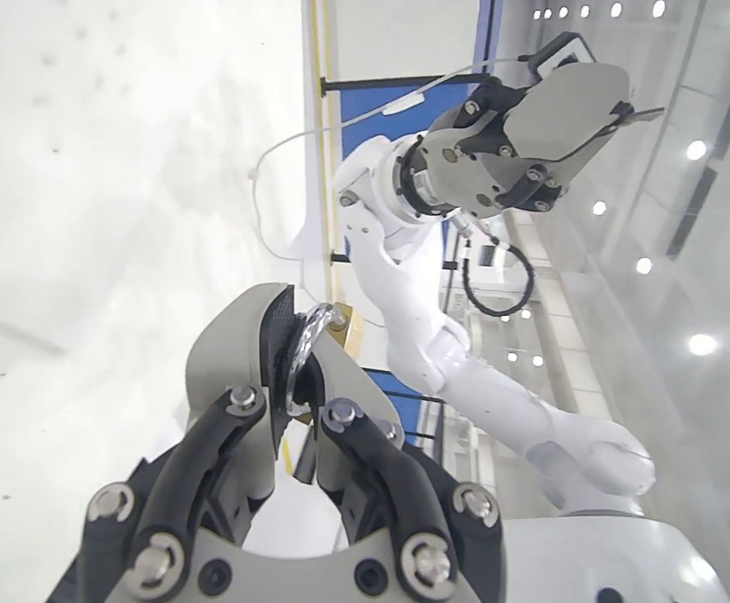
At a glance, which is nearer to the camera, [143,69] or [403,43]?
[143,69]

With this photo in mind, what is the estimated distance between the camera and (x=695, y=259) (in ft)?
14.933

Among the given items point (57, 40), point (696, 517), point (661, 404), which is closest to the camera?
point (57, 40)

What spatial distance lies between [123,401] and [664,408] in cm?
596.6

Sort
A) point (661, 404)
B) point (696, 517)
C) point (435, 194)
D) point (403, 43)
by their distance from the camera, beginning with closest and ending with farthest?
point (435, 194), point (403, 43), point (696, 517), point (661, 404)

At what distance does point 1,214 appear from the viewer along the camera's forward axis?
147 mm

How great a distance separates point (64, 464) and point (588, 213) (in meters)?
7.429

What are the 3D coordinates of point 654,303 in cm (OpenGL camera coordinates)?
(358.2, -2.5, -506.4)

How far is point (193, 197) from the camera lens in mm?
311

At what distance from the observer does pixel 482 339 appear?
6.908m

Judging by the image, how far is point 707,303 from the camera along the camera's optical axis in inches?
172.02

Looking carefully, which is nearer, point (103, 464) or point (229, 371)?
point (229, 371)

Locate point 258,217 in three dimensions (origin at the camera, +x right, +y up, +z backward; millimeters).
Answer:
(-136, 108, -469)

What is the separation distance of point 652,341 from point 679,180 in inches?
76.58

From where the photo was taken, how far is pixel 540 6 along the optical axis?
6663mm

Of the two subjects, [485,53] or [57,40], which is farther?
[485,53]

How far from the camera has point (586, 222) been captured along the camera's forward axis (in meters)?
6.481

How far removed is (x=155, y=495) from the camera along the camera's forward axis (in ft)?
0.204

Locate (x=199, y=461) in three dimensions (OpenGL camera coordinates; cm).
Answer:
(-3.4, -3.3, -7.1)

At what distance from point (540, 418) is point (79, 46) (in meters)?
0.611

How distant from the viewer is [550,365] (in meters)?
6.105

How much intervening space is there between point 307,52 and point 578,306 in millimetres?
5555

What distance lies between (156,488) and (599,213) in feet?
23.802
